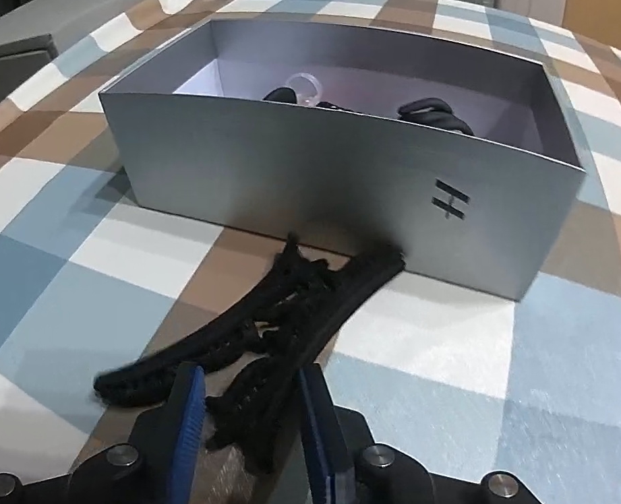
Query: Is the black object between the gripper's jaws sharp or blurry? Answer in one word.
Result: Blurry
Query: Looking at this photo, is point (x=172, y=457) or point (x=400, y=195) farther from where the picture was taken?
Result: point (x=400, y=195)
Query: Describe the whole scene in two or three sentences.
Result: An open silver-grey box with a dark symbol on its front sits on a checked cloth in blue, brown and white. A few items, including some black ones, are inside it. In front of the box, a gripper with blue-lined jaws is reaching toward a black, toothed object that looks like a hair clip.
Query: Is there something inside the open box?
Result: Yes, there are some items inside the box.
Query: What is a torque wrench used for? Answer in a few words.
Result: Tightening bolts to a set torque
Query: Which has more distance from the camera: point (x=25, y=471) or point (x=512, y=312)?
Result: point (x=512, y=312)
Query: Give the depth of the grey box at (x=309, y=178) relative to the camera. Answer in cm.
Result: 14.6
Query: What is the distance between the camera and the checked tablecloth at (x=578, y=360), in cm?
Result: 13.4
